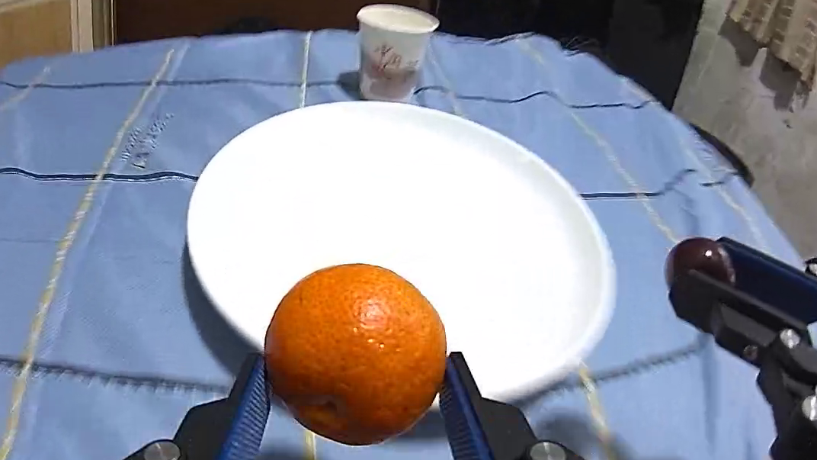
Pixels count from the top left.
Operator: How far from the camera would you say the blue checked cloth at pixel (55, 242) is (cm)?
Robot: approx. 26.6 cm
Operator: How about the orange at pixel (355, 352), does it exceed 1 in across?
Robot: yes
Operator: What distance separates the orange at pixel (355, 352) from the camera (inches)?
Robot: approx. 3.9 in
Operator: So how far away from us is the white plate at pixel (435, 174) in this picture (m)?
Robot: approx. 0.343 m
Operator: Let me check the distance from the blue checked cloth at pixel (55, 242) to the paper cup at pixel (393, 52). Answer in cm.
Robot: approx. 31.4 cm
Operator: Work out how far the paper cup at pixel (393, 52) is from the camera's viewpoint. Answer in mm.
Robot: approx. 389 mm
